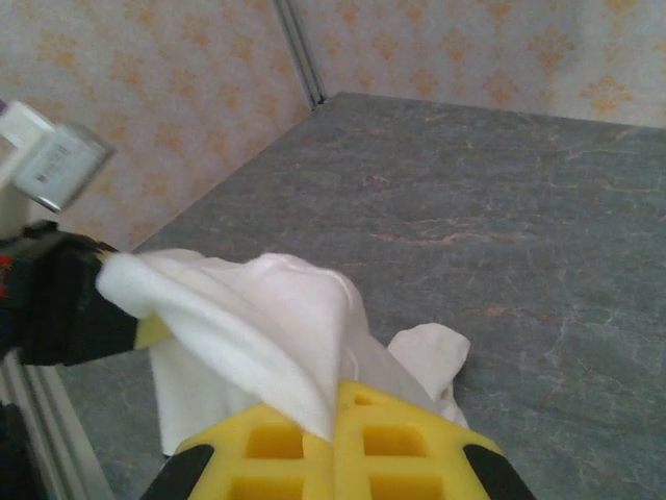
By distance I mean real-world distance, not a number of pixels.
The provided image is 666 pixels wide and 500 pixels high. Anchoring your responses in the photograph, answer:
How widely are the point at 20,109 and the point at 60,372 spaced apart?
427mm

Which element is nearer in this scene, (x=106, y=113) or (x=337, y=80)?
(x=106, y=113)

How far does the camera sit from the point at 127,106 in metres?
0.674

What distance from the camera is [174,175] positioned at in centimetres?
76.9

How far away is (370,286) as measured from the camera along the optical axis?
463 mm

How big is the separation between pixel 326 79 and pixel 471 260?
60.6cm

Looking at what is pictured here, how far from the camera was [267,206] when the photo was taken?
2.107 ft

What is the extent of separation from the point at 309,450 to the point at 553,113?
0.649m

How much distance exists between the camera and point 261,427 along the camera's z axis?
71 mm

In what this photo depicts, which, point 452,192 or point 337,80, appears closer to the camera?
point 452,192

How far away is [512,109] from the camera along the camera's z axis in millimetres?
624

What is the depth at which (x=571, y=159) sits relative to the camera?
50.9cm

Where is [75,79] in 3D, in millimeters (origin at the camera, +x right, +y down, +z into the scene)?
(-398, -254, 613)

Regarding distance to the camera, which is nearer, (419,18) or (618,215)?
(618,215)

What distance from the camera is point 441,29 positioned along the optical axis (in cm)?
62.0

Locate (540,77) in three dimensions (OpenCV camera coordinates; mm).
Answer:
(284, -236, 564)

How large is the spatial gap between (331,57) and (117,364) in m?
0.676

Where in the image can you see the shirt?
(261,314)
